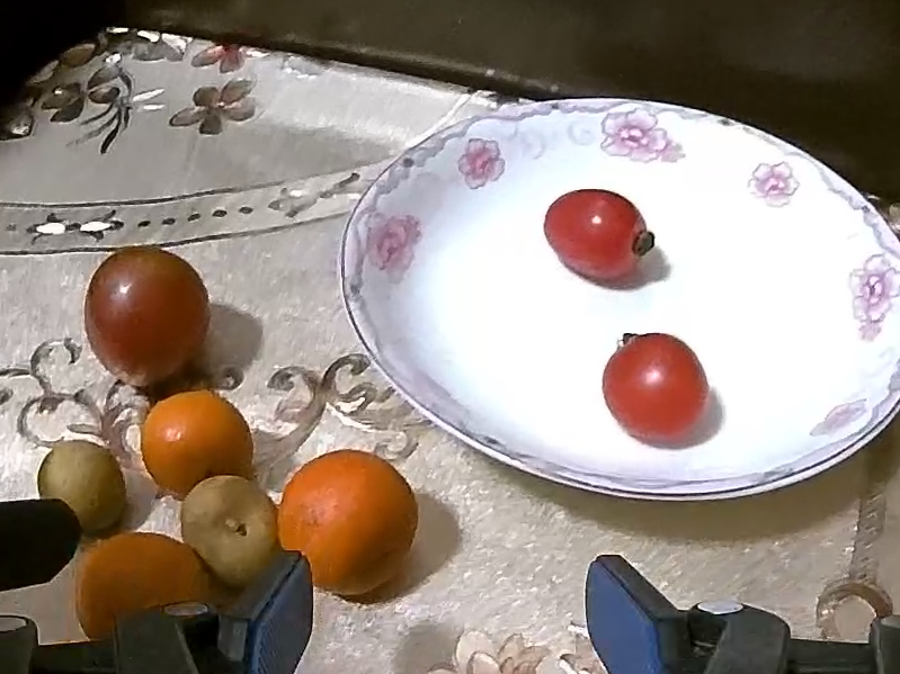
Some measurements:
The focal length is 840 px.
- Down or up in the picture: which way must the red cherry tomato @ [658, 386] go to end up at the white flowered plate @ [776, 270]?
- up
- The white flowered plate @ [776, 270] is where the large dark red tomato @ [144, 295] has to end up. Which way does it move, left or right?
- right
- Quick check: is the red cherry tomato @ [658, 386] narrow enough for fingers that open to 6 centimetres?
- yes
